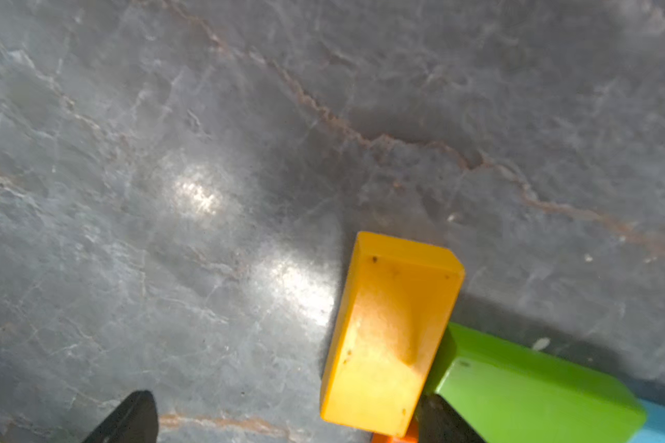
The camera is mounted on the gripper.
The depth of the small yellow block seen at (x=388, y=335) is 10.2 cm.
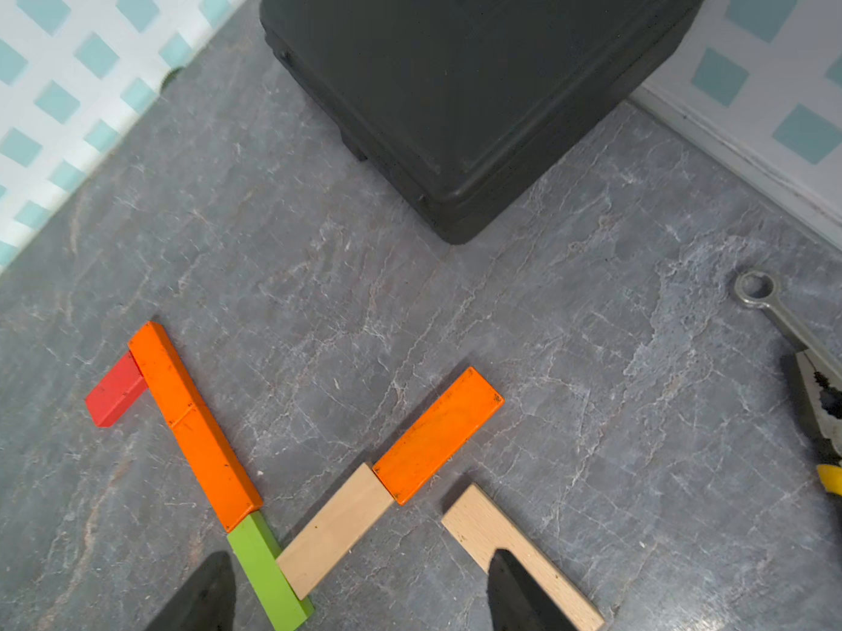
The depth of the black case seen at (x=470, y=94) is 23.6 cm.
